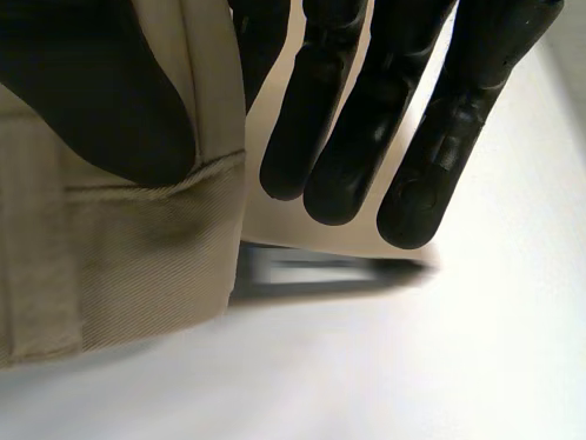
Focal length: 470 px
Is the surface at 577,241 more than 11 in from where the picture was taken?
yes
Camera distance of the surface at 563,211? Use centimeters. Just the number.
54.2
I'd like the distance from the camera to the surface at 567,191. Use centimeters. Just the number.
55.9
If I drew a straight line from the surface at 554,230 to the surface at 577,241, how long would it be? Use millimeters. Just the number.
41
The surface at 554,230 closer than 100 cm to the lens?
yes
